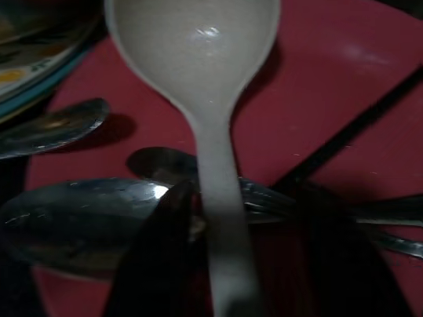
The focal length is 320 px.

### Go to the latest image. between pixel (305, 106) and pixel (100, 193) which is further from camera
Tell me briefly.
Pixel (305, 106) is further.

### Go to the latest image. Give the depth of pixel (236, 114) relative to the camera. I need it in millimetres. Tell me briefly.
150 millimeters from the camera.

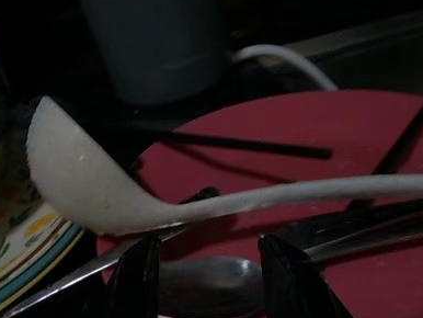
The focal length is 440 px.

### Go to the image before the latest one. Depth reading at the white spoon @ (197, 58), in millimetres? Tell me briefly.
The camera is 141 millimeters from the white spoon @ (197, 58).

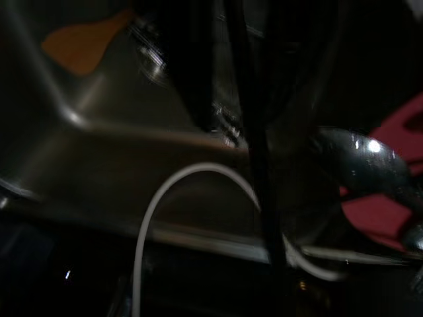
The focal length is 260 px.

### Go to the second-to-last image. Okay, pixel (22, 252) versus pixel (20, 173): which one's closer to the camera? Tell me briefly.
It's pixel (22, 252).

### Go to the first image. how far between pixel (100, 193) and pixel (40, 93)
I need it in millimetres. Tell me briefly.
roughly 67 millimeters

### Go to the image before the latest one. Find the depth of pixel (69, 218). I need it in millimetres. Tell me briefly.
195 millimeters from the camera.

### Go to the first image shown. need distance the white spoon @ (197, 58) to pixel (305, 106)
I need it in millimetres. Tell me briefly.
~57 millimeters

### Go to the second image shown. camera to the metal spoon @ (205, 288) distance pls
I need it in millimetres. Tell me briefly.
I'd say 180 millimeters.

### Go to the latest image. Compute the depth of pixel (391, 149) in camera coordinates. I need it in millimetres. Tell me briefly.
About 149 millimeters.

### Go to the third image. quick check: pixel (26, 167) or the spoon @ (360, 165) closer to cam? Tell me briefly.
I'd say the spoon @ (360, 165).

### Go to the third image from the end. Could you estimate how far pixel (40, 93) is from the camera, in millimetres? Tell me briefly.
Estimated at 145 millimeters.

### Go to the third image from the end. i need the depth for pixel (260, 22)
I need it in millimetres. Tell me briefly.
Around 136 millimeters.

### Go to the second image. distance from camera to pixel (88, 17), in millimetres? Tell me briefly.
It's roughly 346 millimeters from the lens.

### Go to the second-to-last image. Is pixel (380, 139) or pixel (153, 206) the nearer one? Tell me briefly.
The closer one is pixel (153, 206).

